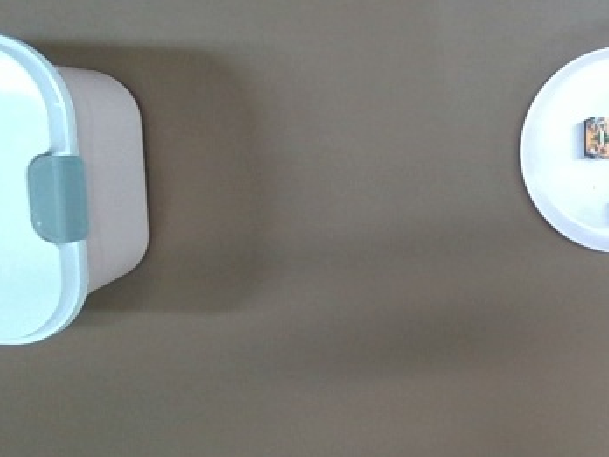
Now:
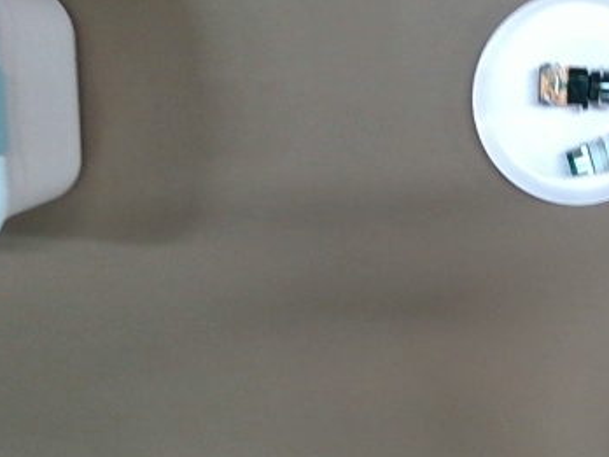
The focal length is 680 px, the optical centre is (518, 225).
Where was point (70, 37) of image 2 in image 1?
[138, 122]
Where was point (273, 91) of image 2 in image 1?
[328, 160]
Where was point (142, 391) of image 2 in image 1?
[210, 456]
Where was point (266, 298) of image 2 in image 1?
[328, 360]
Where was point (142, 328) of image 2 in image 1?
[209, 394]
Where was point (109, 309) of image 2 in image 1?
[177, 377]
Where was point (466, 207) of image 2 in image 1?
[518, 261]
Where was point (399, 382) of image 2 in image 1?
[460, 437]
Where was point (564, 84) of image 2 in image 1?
out of view
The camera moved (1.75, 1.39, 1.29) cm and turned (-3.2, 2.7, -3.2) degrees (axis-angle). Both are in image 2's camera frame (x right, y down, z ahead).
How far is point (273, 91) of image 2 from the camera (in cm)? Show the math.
Match in image 1: (328, 160)
Lens distortion: small
Without the rotation = (328, 160) rotated by (3.2, -2.7, 3.2) degrees = (297, 109)
Shift in x = 297 - 273 = 24 px
Pixels from centre = 297 - 518 = -221 px
Depth = (focal length * move right - pixels from centre * move ahead) / shift = (680 * 1.75 - (-221) * 1.29) / 24 = (1190 - (-285.09)) / 24 = 1475.09 / 24 = 61.5 cm
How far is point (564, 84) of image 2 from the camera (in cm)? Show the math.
Match in image 1: out of view, so can't triangulate
Depth by eye ≈ 58.2 cm
